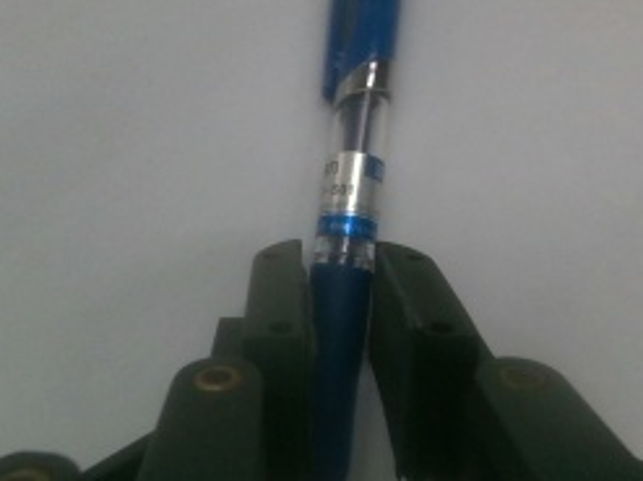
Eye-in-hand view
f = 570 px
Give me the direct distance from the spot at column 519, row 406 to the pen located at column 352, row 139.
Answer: 53 mm
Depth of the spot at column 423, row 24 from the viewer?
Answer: 131 mm
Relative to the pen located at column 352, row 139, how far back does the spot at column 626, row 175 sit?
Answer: 28 mm
